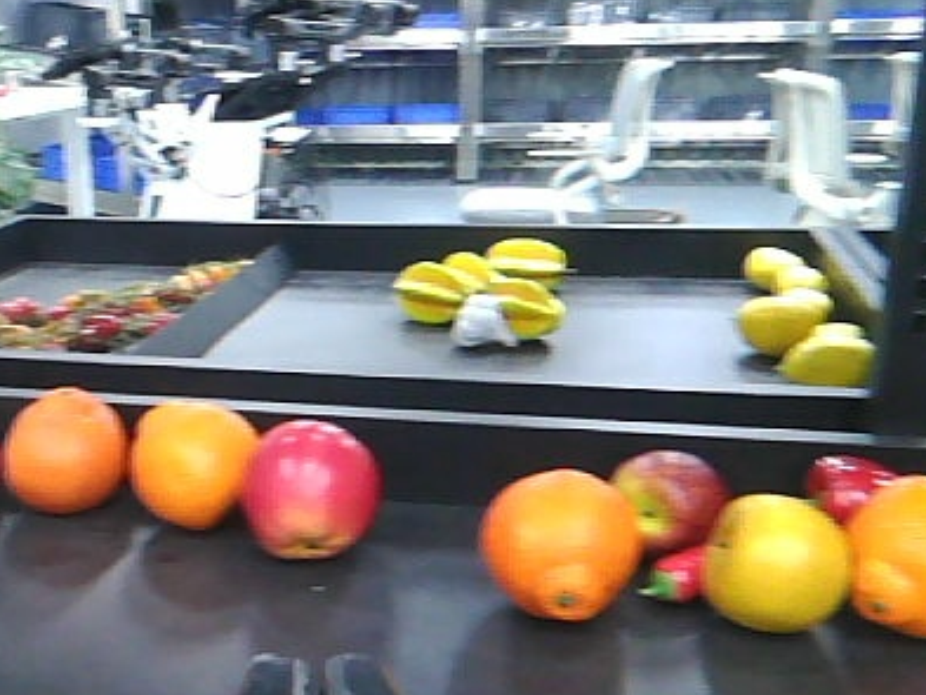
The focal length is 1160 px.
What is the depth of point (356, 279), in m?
1.669
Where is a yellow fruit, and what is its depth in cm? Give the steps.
Pixel: (776, 554)
Endpoints: (771, 632), (786, 496)
Span in pixels = sqrt((786 - 771)^2 + (632 - 496)^2) = 137 px
Actual span ≈ 8.0 cm
Distance = focal length * actual span / span in pixels = 1160 * 8.0 / 137 = 67.7 cm
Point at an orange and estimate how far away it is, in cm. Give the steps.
Pixel: (561, 547)
Endpoints: (507, 487), (615, 595)
Span in pixels = sqrt((615 - 507)^2 + (595 - 487)^2) = 153 px
Actual span ≈ 9.2 cm
Distance = focal length * actual span / span in pixels = 1160 * 9.2 / 153 = 69.8 cm
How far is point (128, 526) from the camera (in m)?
0.883
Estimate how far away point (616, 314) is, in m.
1.436
